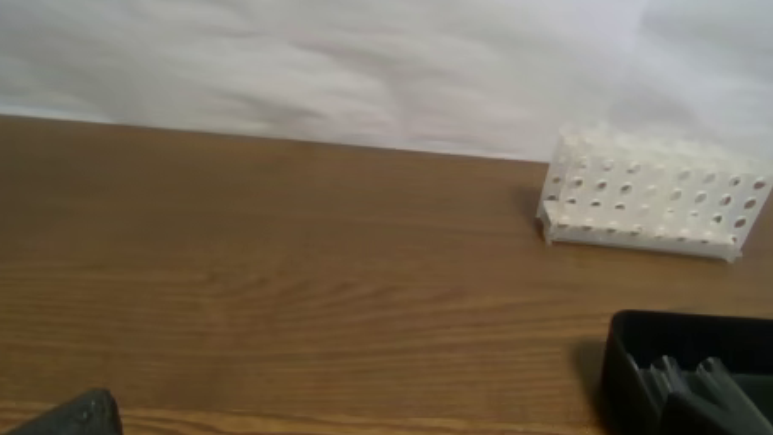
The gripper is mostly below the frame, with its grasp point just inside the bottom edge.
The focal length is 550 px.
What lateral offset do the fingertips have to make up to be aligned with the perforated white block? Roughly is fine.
206 millimetres right to line up with the perforated white block.
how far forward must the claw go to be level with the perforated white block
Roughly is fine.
I'd say 364 millimetres.
